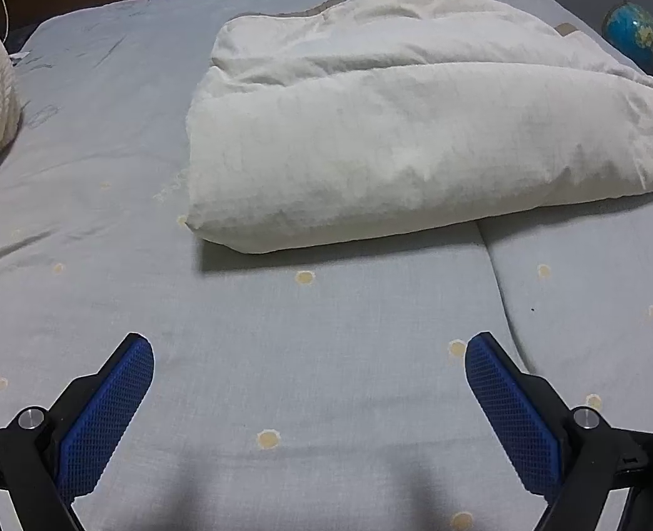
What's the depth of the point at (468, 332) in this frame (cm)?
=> 23.4 centimetres
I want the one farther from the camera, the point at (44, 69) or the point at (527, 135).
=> The point at (44, 69)
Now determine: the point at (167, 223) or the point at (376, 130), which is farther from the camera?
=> The point at (167, 223)
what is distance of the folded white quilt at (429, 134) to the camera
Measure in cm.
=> 24.5 centimetres
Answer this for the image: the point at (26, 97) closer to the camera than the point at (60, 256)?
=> No
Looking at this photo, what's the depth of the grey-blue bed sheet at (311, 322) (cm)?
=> 24.3 centimetres
